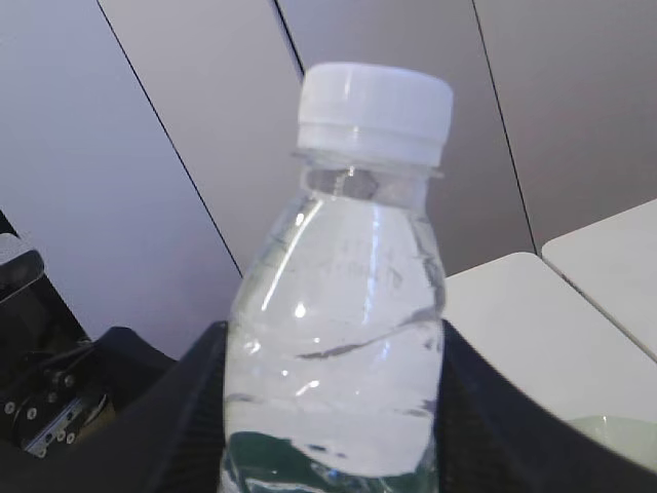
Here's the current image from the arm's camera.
The 3D distance between the point at (323,75) and the point at (617,201) comes to 1.50 m.
Of the pair the point at (323,75) and the point at (97,264), the one farther out is the point at (97,264).
Comparing the point at (274,89) with the point at (572,268), the object at greater depth is the point at (274,89).
In this image, the depth of the point at (617,201) is roughly 1.38 m.
The estimated depth of the point at (528,199) from the camera is 1.38 m.
The depth of the point at (489,190) is 1.36 m.
